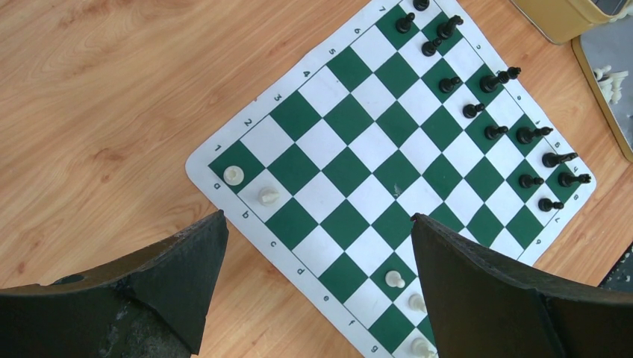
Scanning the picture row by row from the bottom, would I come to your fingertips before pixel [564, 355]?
No.
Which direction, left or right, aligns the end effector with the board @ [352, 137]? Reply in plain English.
Looks like right.
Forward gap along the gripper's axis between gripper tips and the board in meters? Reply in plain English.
I'd say 0.158m.
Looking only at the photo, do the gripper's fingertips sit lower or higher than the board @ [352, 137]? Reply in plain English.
In the photo, the gripper's fingertips appear lower than the board @ [352, 137].
